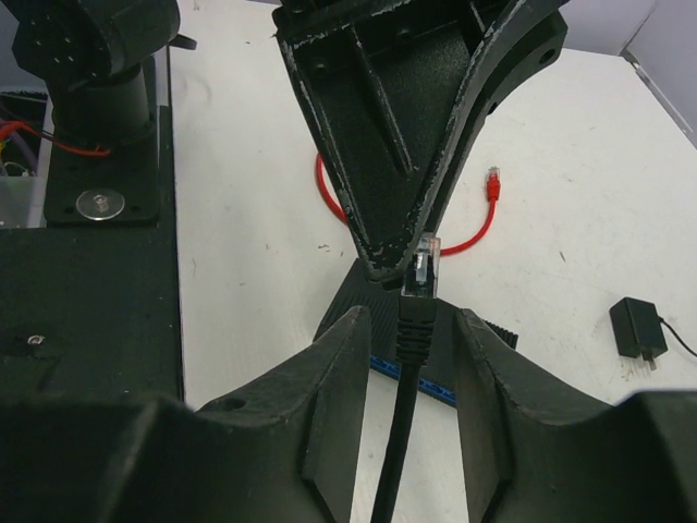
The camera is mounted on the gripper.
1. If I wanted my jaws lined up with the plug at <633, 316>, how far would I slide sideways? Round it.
19 cm to the right.
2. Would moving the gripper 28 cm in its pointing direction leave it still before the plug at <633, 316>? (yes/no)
No.
